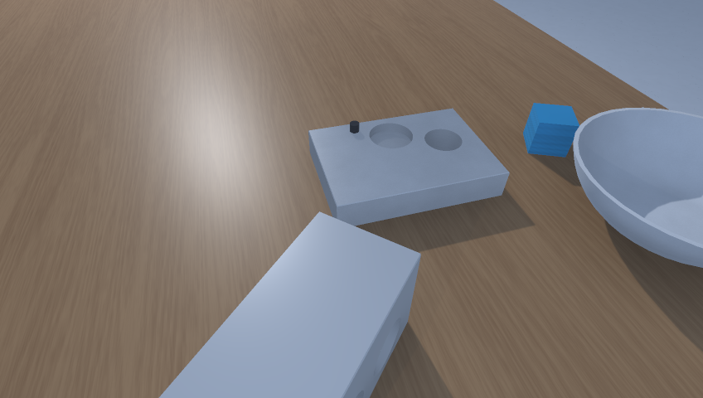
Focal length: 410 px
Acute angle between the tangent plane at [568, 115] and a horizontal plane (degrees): 0
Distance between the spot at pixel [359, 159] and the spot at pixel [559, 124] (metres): 0.16
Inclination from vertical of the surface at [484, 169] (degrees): 90
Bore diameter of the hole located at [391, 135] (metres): 0.03
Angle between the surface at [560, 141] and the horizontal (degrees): 90
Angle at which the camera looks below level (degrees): 44
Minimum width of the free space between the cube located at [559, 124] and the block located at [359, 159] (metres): 0.05
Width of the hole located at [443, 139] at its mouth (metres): 0.03
